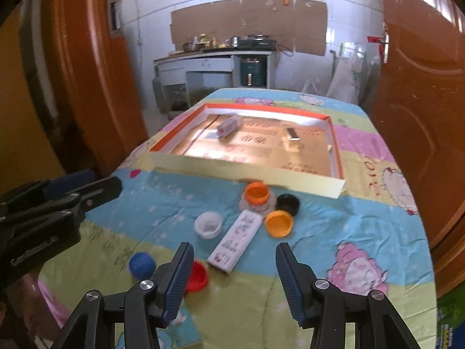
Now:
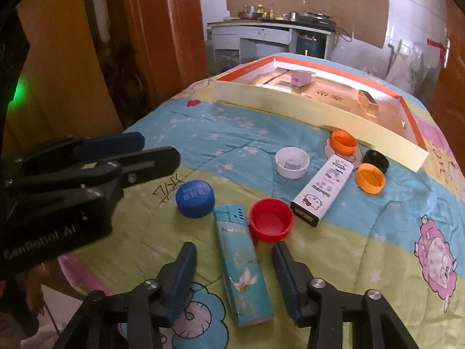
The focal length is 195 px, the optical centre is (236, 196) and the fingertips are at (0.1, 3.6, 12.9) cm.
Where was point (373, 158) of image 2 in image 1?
[284, 201]
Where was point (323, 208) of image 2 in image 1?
[231, 261]
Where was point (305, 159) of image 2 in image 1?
[219, 220]
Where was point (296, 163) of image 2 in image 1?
[213, 224]
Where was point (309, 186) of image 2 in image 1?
[220, 245]
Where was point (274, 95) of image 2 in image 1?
[195, 162]
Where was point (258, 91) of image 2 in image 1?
[183, 159]
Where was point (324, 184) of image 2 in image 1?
[232, 241]
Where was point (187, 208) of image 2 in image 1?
[137, 275]
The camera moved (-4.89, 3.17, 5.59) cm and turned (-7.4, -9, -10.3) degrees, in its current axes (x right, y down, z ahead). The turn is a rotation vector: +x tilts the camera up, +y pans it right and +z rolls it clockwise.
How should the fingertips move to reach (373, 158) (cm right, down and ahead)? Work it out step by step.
Match in image 1: (284, 201)
Lens distortion: too large to triangulate
Depth ≈ 16.3 cm
Right of the camera ≈ 14.3 cm
Down from the camera ≈ -4.0 cm
From the fingertips = (right, down, depth) - fingertips = (14.3, -4.0, 16.3) - (0.1, 3.6, 12.9) = (14.2, -7.6, 3.4) cm
Between the fingers? no
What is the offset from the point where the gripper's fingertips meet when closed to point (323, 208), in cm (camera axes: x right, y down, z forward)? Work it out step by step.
Match in image 1: (231, 261)
Lens distortion: too large to triangulate
Depth ≈ 13.0 cm
Right of the camera ≈ 6.3 cm
Down from the camera ≈ 0.9 cm
From the fingertips = (right, down, depth) - fingertips = (6.3, 0.9, 13.0) - (0.1, 3.6, 12.9) = (6.2, -2.7, 0.1) cm
Between the fingers? no
